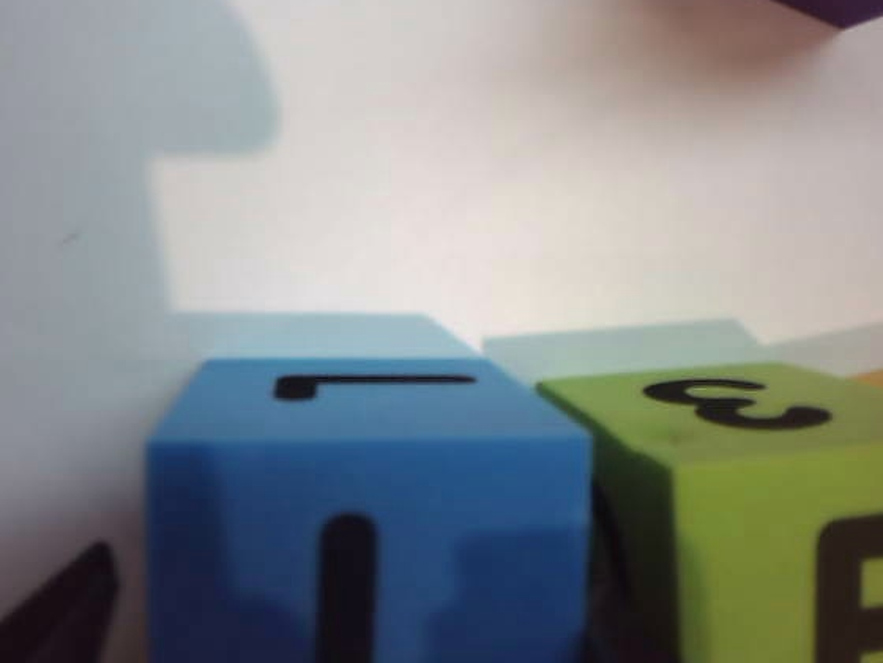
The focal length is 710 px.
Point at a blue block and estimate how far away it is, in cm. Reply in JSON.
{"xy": [385, 512], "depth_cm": 8.1}
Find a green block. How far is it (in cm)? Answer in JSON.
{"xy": [746, 477], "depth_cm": 8.7}
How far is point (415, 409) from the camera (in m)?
0.094
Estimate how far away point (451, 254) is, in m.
0.133
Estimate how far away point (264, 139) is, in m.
0.127
